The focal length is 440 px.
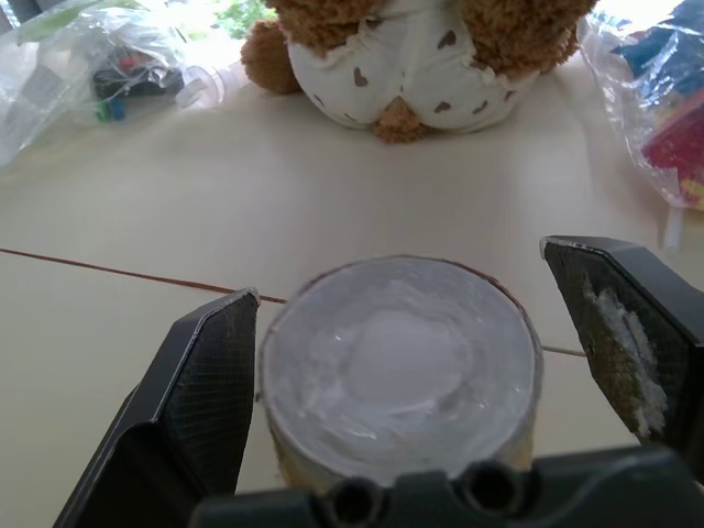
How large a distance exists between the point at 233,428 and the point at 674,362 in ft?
0.23

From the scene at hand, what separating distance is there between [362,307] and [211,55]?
0.42 metres

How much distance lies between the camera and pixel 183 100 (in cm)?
37.5

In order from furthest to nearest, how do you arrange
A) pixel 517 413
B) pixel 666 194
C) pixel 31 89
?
1. pixel 31 89
2. pixel 666 194
3. pixel 517 413

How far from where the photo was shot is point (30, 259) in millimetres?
230

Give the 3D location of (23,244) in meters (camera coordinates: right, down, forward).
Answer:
(-0.180, -0.010, 0.239)

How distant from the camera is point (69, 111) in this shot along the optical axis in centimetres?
34.7

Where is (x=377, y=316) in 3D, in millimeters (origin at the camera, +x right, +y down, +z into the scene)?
(6, 10, 84)

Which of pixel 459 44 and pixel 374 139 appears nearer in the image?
pixel 459 44

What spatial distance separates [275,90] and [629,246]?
349 mm

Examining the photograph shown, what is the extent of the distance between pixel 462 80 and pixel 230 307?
0.697ft

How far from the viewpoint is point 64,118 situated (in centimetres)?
34.6

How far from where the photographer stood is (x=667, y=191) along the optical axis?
0.714 feet

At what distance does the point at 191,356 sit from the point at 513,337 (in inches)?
2.14

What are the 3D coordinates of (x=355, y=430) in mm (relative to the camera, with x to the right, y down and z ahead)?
(2, 27, 71)

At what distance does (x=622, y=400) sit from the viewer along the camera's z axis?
0.238ft

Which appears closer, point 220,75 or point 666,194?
point 666,194

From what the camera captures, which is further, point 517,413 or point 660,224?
point 660,224

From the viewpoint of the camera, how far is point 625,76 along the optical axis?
25.4 cm

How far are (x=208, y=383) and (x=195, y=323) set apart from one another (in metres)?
0.01

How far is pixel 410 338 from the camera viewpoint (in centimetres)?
8.1

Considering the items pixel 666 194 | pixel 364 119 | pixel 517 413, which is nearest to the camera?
pixel 517 413

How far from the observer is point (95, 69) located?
35.1cm
